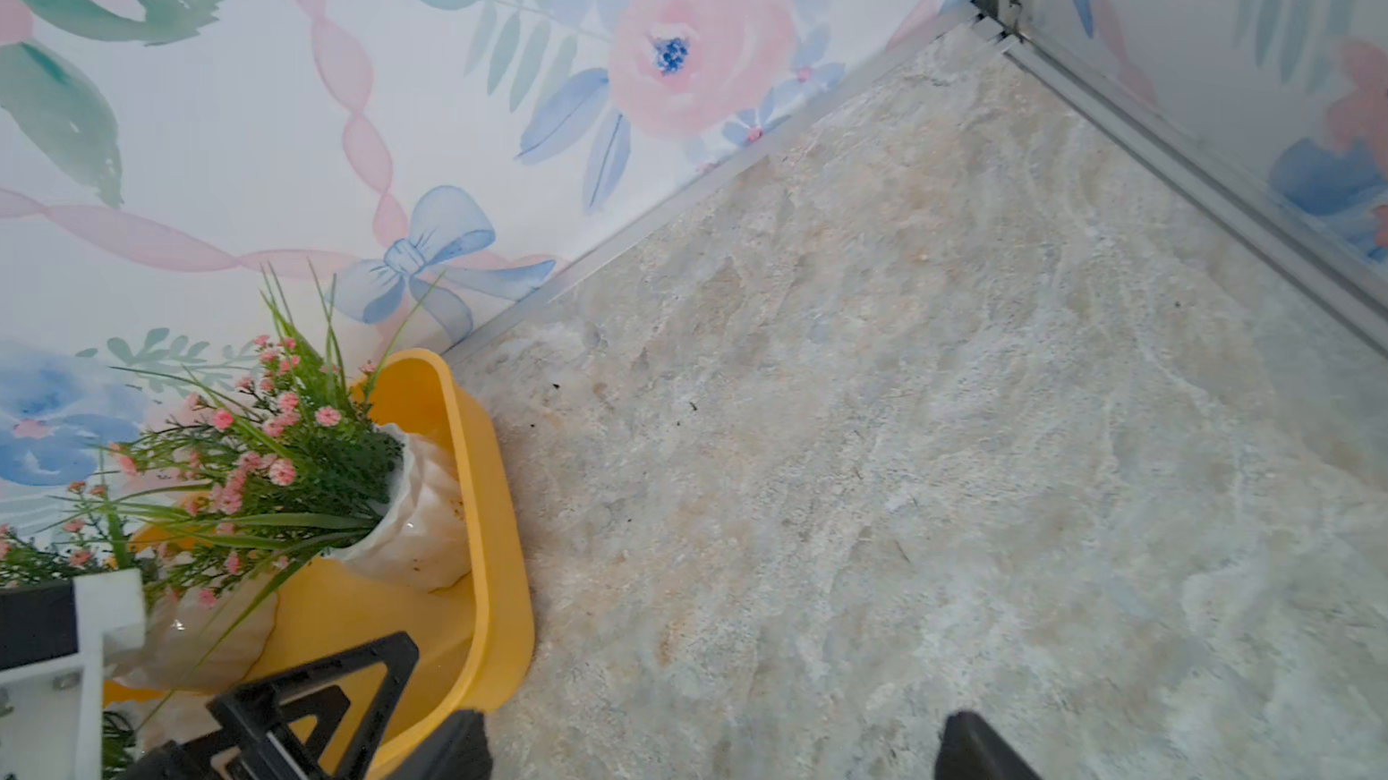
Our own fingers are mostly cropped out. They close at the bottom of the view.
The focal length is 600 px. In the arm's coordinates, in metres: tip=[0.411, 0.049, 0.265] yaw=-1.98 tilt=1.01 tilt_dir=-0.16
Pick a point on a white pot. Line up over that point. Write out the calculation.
White pot: pixel (413, 551)
Going straight down, the gripper lands at: (905, 753)
Gap right in the picture ≈ -0.276 m
Gap up in the picture ≈ 0.101 m
Picture right, in the arm's axes = (cos(yaw), sin(yaw)) = (cos(-1.98), sin(-1.98)) = (-0.398, -0.917)
Picture up, in the arm's axes = (-sin(yaw), cos(yaw)) = (0.917, -0.398)
Move = gap right * picture right + gap up * picture up = -0.276 * (-0.398, -0.917) + 0.101 * (0.917, -0.398) = (0.202, 0.213) m
New position = tip + move = (0.411, 0.049) + (0.202, 0.213) = (0.613, 0.262) m
Distance to move = sqrt(0.202^2 + 0.213^2) = 0.294 m
Lined up already (within 0.02 m)? 0.294 >= 0.02, so no
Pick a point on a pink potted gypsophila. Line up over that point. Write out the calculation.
Pink potted gypsophila: pixel (301, 484)
Going straight down, the gripper lands at: (905, 753)
Gap right in the picture ≈ -0.295 m
Gap up in the picture ≈ 0.120 m
Picture right, in the arm's axes = (cos(yaw), sin(yaw)) = (cos(-1.98), sin(-1.98)) = (-0.398, -0.917)
Picture up, in the arm's axes = (-sin(yaw), cos(yaw)) = (0.917, -0.398)
Move = gap right * picture right + gap up * picture up = -0.295 * (-0.398, -0.917) + 0.120 * (0.917, -0.398) = (0.227, 0.223) m
New position = tip + move = (0.411, 0.049) + (0.227, 0.223) = (0.638, 0.272) m
Distance to move = sqrt(0.227^2 + 0.223^2) = 0.318 m
Lined up already (within 0.02 m)? 0.318 >= 0.02, so no
